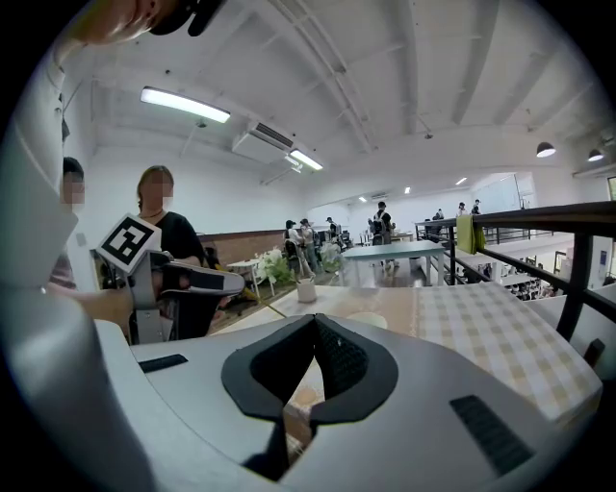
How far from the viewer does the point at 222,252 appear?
2.503 metres

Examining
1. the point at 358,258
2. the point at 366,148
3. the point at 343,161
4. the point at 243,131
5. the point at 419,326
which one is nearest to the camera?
the point at 419,326

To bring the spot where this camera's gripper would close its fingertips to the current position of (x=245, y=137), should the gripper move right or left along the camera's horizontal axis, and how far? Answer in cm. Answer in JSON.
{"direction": "left", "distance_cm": 93.9}

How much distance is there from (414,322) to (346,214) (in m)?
4.519

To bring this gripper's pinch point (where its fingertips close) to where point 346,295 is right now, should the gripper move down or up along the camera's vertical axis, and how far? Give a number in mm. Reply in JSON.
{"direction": "down", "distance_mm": 164}

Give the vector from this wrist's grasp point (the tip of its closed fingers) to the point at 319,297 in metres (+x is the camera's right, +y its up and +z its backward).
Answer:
(0.040, -0.180, -0.511)

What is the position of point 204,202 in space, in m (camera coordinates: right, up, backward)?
(-1.928, 0.767, -2.226)

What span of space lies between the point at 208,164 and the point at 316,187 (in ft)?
9.693

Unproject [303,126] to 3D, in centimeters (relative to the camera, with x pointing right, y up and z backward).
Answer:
(-14.9, 225.5, -231.7)

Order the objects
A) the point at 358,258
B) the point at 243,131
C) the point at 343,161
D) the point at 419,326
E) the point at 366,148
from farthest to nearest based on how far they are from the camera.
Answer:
1. the point at 343,161
2. the point at 366,148
3. the point at 243,131
4. the point at 358,258
5. the point at 419,326

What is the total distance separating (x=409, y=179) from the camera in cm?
305.7

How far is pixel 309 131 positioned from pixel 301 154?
0.563 meters

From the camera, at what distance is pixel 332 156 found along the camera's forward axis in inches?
136.30

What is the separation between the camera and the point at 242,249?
2852 mm

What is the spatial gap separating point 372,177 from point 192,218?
13.460ft

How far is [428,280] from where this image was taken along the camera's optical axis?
1649 mm

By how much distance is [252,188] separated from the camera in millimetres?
3092

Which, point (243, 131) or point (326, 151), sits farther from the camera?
point (326, 151)

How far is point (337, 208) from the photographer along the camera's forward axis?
4601mm

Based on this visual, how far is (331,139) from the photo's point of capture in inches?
111.38

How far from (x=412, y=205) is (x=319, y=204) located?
9.109ft

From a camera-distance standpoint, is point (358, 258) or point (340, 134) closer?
point (358, 258)

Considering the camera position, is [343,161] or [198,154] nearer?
[198,154]

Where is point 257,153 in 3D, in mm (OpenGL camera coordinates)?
(-909, 1544, -2134)

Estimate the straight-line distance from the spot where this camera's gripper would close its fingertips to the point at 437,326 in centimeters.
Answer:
41.1

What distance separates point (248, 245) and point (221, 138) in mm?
2134

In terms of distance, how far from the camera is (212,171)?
229.8 centimetres
